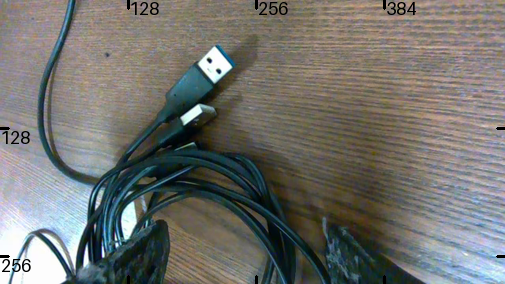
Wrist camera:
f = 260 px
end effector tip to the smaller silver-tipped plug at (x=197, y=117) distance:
5.8 cm
